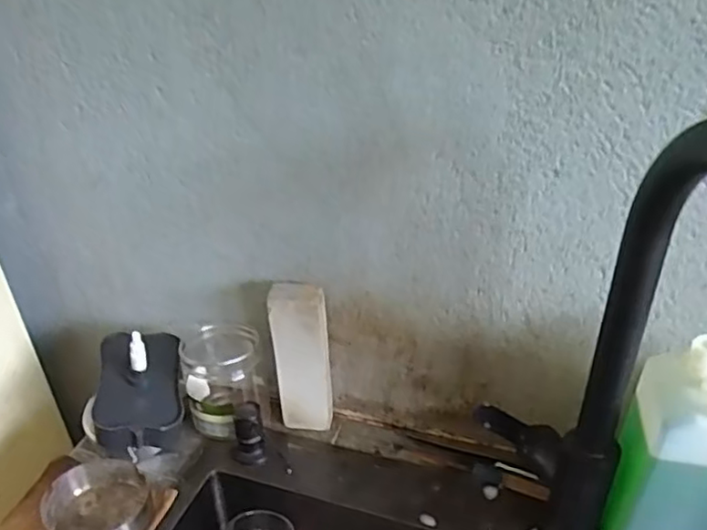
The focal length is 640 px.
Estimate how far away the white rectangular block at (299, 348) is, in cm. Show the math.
Edges: (293, 282), (305, 430)
True span ≈ 15.6 cm
Span in the image = √((305 − 293)² + (430 − 282)²) = 148 px
Depth = focal length × true span / span in the image = 640 × 15.6 / 148 = 67.5 cm
